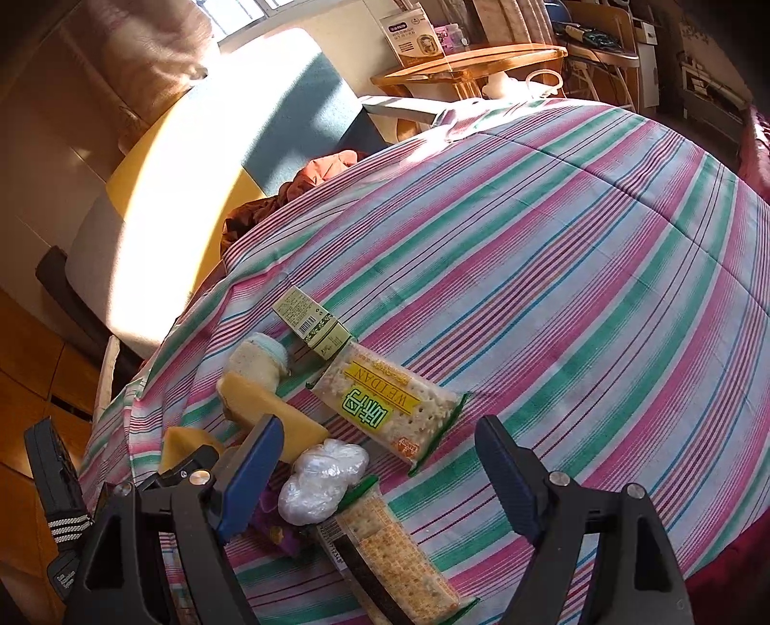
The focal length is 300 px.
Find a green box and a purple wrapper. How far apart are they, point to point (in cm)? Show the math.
Green box: at (313, 327), depth: about 22.4 cm
Purple wrapper: at (274, 524), depth: about 16.2 cm
Offset across the image: about 13.6 cm
Depth offset = 22.4 - 16.2 = 6.2 cm
Straight-line distance = sqrt(offset across the image^2 + depth offset^2) = sqrt(13.6^2 + 6.2^2) = 14.9 cm
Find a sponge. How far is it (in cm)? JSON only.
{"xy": [276, 400], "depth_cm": 17.0}
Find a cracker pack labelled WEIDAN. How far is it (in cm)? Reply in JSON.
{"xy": [390, 399], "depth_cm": 18.2}
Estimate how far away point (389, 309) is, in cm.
24.2
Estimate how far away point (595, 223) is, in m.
0.194
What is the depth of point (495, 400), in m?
0.171
